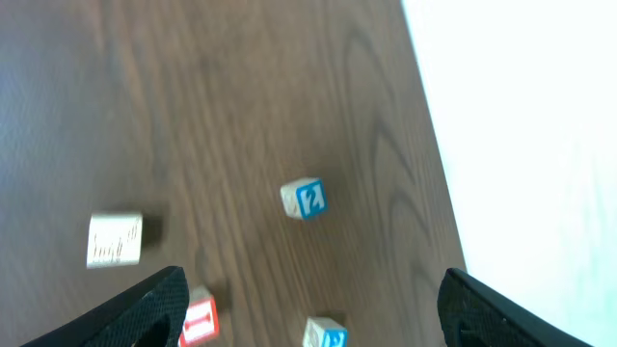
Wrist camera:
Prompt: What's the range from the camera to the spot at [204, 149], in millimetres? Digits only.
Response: 269

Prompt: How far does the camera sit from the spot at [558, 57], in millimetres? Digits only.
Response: 316

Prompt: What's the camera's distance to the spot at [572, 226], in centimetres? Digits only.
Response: 36

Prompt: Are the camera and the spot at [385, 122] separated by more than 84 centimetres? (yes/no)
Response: No

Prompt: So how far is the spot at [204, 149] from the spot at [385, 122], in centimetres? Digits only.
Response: 22

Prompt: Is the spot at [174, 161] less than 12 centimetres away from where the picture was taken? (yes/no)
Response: No

